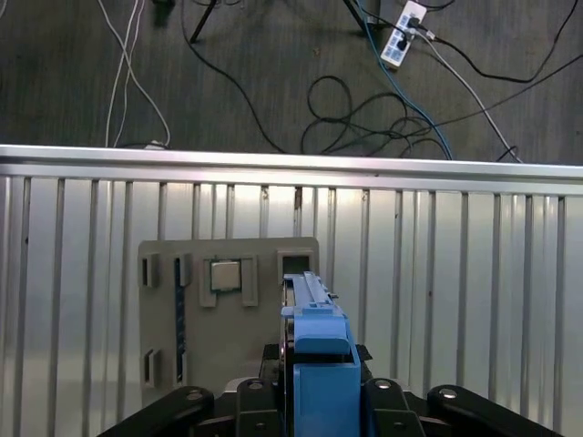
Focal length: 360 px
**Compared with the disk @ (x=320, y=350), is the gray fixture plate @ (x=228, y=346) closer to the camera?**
no

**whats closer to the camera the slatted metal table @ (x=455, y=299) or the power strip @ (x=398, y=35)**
the slatted metal table

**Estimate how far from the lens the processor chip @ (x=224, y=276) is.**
40.6cm

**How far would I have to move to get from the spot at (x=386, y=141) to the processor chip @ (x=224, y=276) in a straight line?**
103.4cm

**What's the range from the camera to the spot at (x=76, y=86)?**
127.1cm

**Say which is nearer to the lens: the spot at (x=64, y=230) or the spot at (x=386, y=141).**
the spot at (x=64, y=230)

